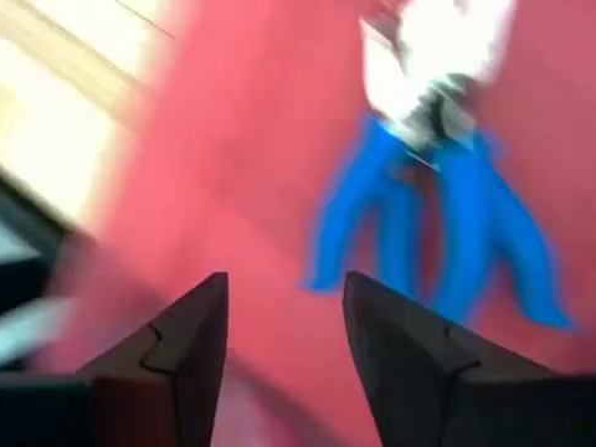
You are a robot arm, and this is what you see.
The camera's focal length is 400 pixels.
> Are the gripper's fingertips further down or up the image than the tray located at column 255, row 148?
Down.
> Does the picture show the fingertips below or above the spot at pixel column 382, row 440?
Above.
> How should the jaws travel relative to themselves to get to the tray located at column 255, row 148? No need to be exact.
0.01 m to the left; 0.02 m up; 0.09 m forward.
